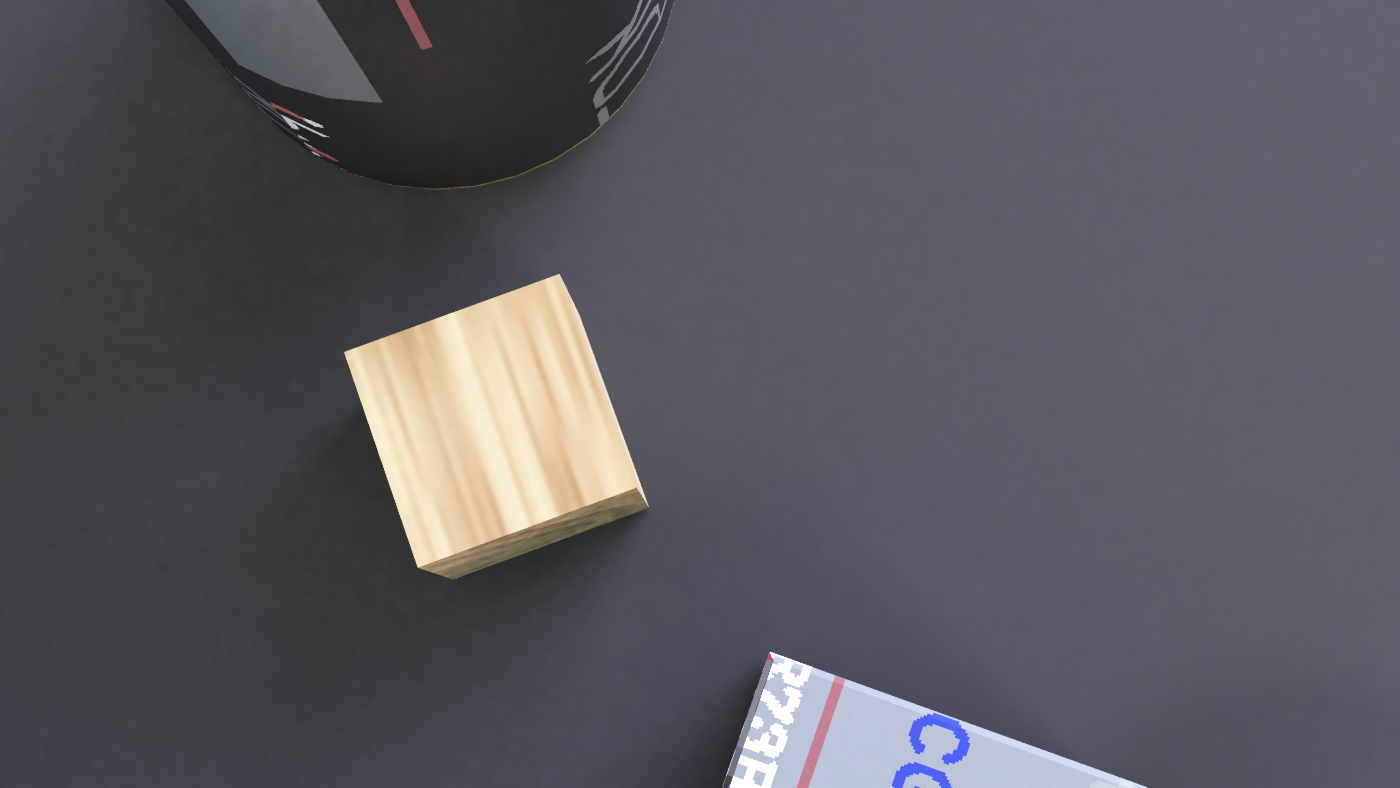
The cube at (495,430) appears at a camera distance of 24.6 centimetres.
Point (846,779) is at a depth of 22.8 centimetres.
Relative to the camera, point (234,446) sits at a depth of 27.5 centimetres.
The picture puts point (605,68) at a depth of 25.6 centimetres.
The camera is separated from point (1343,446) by 27.1 centimetres.
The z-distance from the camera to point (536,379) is 24.7 centimetres.
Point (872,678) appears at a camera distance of 26.8 centimetres.
